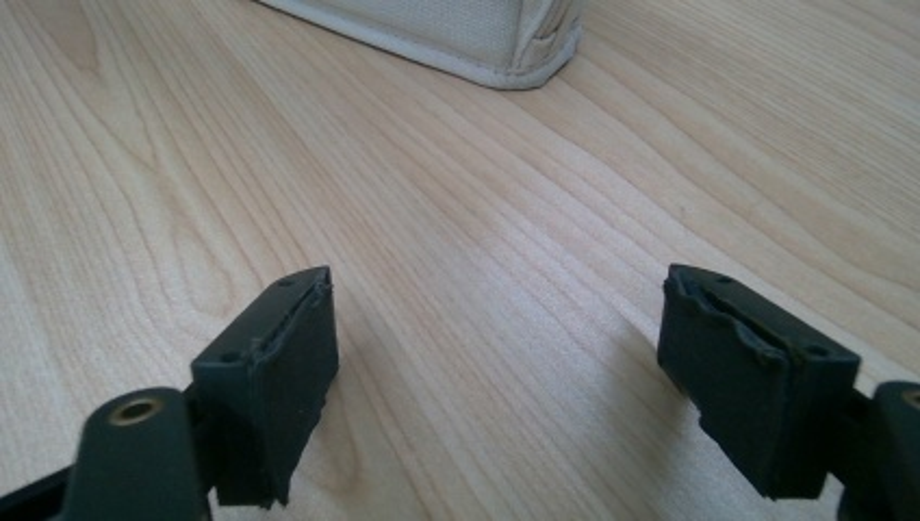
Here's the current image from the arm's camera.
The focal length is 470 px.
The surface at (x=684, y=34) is 0.0 centimetres above the tabletop.
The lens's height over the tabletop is 9.9 centimetres.
